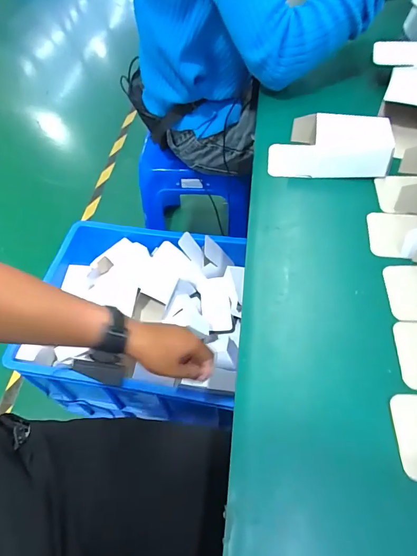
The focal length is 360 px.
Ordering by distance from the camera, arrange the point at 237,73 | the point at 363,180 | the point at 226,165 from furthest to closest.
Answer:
the point at 226,165 > the point at 237,73 > the point at 363,180

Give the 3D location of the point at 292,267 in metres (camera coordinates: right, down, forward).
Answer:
(0.090, -0.011, 0.385)

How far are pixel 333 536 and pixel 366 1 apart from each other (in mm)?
651

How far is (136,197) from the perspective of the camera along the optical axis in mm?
1590

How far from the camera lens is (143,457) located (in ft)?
1.351

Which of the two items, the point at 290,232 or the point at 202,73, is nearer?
the point at 290,232

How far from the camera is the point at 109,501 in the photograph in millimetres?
374

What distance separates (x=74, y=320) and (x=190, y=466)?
217 millimetres

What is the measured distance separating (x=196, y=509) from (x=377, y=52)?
0.704m

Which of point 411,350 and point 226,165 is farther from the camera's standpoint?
point 226,165

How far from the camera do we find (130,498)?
1.248 ft

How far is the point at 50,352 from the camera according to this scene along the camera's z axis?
79.9 cm

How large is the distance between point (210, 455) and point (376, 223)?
33.0 centimetres

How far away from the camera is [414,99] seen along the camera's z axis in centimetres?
48.5

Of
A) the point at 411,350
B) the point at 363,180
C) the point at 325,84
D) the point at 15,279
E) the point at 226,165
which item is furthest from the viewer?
the point at 226,165

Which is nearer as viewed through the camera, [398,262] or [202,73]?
[398,262]

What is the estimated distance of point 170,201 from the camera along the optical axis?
1.489m

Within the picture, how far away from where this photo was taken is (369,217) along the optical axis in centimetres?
41.9

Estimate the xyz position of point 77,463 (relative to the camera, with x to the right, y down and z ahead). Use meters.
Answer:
(-0.143, 0.204, 0.394)

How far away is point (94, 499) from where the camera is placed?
0.372 meters

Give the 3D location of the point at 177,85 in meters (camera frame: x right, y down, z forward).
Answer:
(-0.062, -0.380, 0.711)

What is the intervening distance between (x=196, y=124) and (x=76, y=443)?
652 millimetres

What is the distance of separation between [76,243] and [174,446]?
69.5 centimetres
